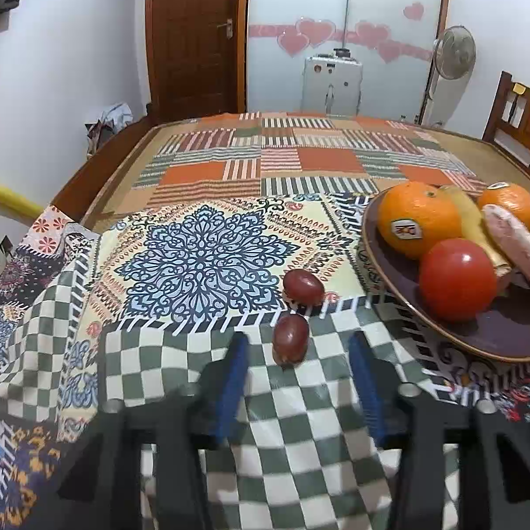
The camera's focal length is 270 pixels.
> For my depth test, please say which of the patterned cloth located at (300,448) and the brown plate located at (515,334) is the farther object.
The brown plate
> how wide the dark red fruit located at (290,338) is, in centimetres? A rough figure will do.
2 centimetres
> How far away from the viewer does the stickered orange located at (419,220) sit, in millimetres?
156 millimetres
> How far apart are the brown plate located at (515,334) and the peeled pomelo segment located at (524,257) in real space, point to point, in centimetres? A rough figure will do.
5 centimetres
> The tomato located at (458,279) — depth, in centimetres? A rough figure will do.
13 centimetres
